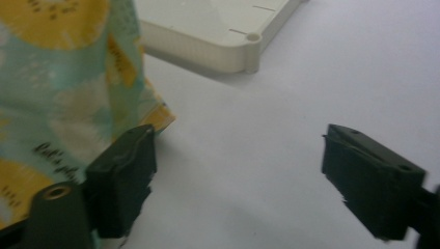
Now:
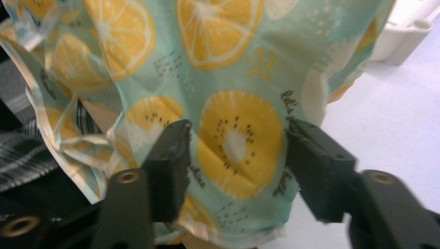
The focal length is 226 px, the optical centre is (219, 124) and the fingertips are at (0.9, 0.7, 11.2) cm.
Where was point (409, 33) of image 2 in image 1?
[245, 46]
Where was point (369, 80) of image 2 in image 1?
[230, 90]
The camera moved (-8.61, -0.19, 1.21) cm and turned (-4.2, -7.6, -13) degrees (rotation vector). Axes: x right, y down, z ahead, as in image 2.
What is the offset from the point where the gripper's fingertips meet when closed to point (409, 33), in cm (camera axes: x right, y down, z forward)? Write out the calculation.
Same point in image 1: (245, 46)
Lens distortion: small
Without the rotation = (245, 46) rotated by (4.2, 7.6, 13) degrees = (297, 36)
Parallax in x = 297 - 409 = -112 px
Pixels from centre = 297 - 219 = 78 px
Depth = (focal length * move right - pixels from centre * move ahead) / parallax = (226 * (-8.61) - 78 * 1.21) / (-112) = (-1945.86 - 94.38) / (-112) = -2040.24 / (-112) = 18.2 cm
Right of the camera = (x - centre x) * depth / focal length = (409 - 219) * 18.2 / 226 = 15.3 cm
Down from the camera = (y - centre y) * depth / focal length = (33 - 124) * 18.2 / 226 = -7.3 cm
From the fingertips = (right, down, depth) - fingertips = (15.3, -7.3, 18.2) - (0.9, 0.7, 11.2) = (14.4, -8.0, 7.0) cm
Would closing now pinch that exact spot? no
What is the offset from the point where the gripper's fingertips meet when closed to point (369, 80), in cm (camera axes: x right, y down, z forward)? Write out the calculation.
Same point in image 1: (230, 90)
Lens distortion: small
Without the rotation = (230, 90) rotated by (4.2, 7.6, 13) degrees = (270, 79)
Parallax in x = 270 - 369 = -99 px
Pixels from centre = 270 - 219 = 51 px
Depth = (focal length * move right - pixels from centre * move ahead) / parallax = (226 * (-8.61) - 51 * 1.21) / (-99) = (-1945.86 - 61.71) / (-99) = -2007.57 / (-99) = 20.3 cm
Right of the camera = (x - centre x) * depth / focal length = (369 - 219) * 20.3 / 226 = 13.5 cm
Down from the camera = (y - centre y) * depth / focal length = (80 - 124) * 20.3 / 226 = -4.0 cm
From the fingertips = (right, down, depth) - fingertips = (13.5, -4.0, 20.3) - (0.9, 0.7, 11.2) = (12.6, -4.7, 9.1) cm
Would closing now pinch that exact spot? no
